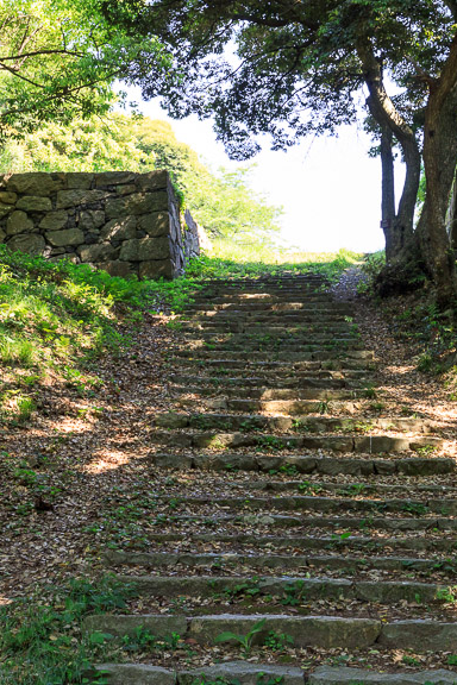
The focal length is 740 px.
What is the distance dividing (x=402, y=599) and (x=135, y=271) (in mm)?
8656

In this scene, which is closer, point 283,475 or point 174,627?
point 174,627

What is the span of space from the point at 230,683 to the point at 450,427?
429 cm

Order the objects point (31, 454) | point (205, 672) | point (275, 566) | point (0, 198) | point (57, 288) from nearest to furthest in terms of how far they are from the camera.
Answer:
point (205, 672) < point (275, 566) < point (31, 454) < point (57, 288) < point (0, 198)

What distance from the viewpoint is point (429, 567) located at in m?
4.72

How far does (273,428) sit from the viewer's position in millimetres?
7223

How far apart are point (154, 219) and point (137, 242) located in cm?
46

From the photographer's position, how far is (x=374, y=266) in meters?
14.9

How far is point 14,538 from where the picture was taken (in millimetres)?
5069

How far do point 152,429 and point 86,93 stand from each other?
699 cm

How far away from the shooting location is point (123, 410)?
767cm

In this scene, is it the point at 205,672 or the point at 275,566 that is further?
the point at 275,566

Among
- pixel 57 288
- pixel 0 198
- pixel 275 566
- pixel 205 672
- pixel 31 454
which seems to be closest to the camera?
pixel 205 672

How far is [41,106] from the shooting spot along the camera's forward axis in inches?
459

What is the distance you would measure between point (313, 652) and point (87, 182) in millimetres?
9802

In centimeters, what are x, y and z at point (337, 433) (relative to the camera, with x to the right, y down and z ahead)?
(103, 87, 715)

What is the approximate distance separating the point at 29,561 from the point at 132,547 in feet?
2.26

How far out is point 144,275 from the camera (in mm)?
12264

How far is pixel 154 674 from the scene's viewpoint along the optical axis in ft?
11.9

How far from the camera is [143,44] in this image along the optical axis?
43.1ft

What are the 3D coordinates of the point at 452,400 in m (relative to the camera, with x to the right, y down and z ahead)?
(2.33, 0.61, 7.91)

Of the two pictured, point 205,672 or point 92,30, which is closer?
point 205,672

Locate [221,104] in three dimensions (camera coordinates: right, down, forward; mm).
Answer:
(-142, -4527, 14377)
